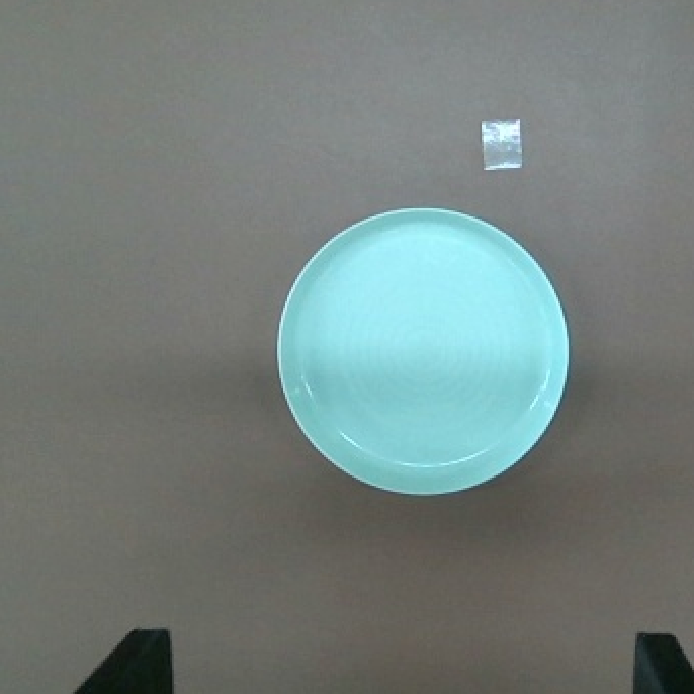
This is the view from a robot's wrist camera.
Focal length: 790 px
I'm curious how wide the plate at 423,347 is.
I'd say 7.2in.

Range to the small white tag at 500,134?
It's roughly 19.4in from the lens.

